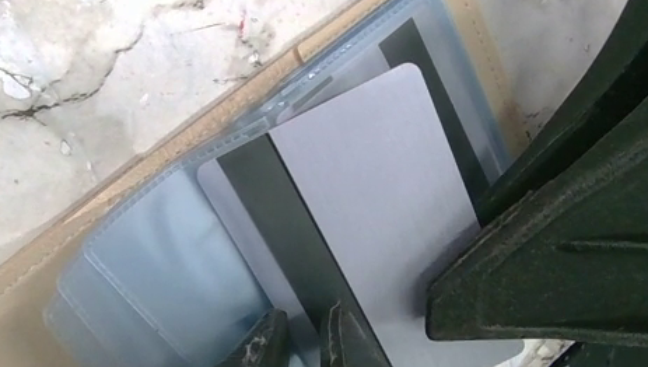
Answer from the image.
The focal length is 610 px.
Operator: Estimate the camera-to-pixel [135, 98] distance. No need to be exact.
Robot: 0.13 meters
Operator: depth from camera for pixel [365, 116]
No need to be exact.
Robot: 0.15 meters
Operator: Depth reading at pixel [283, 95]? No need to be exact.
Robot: 0.15 meters
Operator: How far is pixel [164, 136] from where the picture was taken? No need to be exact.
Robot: 0.14 meters
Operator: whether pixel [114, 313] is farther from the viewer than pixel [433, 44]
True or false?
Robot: False
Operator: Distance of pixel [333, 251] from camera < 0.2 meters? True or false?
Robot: True
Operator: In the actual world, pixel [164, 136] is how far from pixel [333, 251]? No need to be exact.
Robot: 0.05 meters
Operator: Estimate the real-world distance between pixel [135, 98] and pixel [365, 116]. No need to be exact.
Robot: 0.05 meters
